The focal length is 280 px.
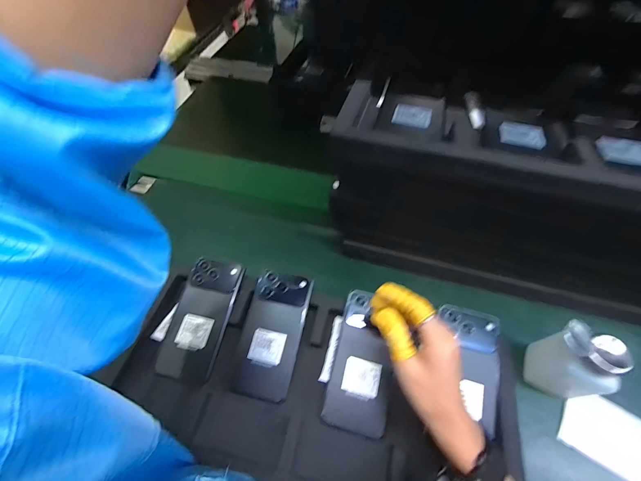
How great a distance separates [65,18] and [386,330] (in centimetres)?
27.8

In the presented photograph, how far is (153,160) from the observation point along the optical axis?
22.66 inches

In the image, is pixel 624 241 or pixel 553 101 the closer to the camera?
pixel 553 101

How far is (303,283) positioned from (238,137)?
1.898ft

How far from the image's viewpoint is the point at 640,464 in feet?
1.063

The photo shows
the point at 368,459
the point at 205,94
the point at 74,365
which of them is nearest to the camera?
the point at 74,365

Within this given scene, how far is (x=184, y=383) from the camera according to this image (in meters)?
0.347

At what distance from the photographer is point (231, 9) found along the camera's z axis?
38.57 inches

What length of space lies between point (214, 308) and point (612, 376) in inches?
17.96

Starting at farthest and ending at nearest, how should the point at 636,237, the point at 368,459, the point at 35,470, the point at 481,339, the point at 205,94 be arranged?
1. the point at 205,94
2. the point at 636,237
3. the point at 481,339
4. the point at 368,459
5. the point at 35,470

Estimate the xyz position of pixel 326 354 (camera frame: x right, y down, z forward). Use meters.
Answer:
(0.007, 0.152, 0.379)

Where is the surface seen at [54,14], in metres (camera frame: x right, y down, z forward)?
(-0.101, -0.086, 0.108)

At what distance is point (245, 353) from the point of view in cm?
36.3

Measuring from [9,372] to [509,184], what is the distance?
38.2 centimetres

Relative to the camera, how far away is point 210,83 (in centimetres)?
74.0

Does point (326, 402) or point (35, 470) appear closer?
point (35, 470)

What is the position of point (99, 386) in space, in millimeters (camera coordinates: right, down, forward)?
(-125, 83, 160)

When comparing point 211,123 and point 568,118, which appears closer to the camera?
point 568,118

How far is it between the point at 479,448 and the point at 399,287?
5.85 inches

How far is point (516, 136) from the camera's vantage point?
30.4 centimetres

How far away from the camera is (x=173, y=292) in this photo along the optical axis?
413 mm

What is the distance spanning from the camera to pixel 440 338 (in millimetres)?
247

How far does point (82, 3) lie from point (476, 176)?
31.5 cm
